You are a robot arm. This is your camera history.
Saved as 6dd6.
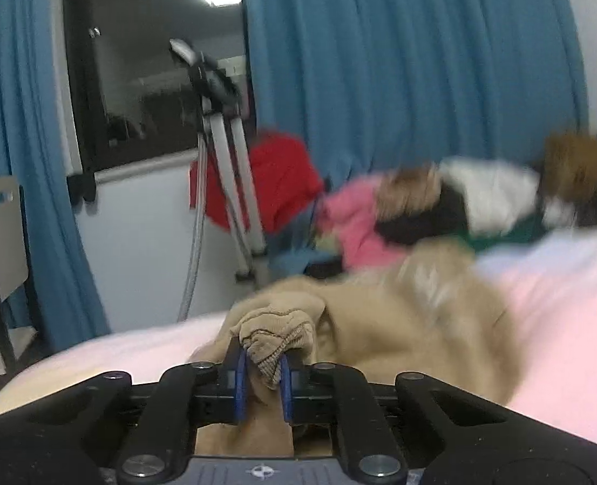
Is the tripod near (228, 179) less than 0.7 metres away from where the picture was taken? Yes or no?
no
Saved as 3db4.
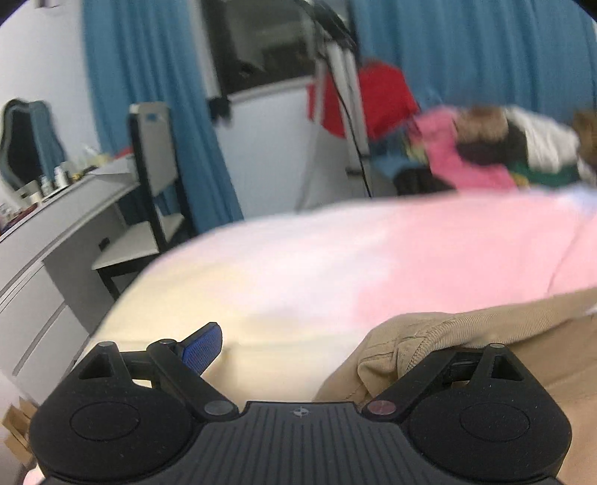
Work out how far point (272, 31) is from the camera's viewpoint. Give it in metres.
About 1.16 metres from the camera.
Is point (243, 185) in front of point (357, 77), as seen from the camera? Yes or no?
no
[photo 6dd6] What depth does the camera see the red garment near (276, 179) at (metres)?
Around 1.25 metres.
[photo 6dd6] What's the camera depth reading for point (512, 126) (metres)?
It's about 1.65 metres away.
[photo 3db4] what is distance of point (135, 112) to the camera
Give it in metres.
Around 0.72 metres.
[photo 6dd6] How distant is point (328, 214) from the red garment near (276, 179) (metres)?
0.21 metres
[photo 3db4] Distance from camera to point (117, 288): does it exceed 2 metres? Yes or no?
no
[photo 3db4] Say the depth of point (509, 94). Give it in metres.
Close to 1.01 metres.
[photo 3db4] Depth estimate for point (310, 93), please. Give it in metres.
About 1.11 metres from the camera.
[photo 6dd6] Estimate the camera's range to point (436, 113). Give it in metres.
Looks like 1.61 metres.
